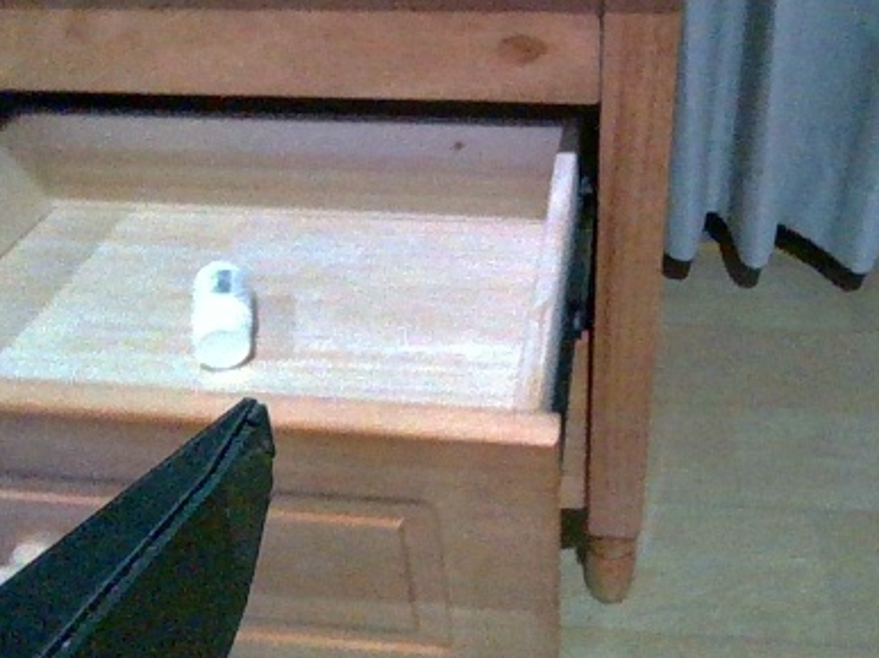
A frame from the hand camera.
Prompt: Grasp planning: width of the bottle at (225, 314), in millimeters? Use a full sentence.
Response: From the image, the width of the bottle at (225, 314) is estimated at 28 millimetres.

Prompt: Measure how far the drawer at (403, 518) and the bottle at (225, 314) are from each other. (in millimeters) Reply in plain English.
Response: Straight-line distance, the drawer at (403, 518) to the bottle at (225, 314): 148 millimetres.

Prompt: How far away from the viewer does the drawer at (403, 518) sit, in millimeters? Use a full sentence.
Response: From the viewpoint of this photo, the drawer at (403, 518) is 305 millimetres away.

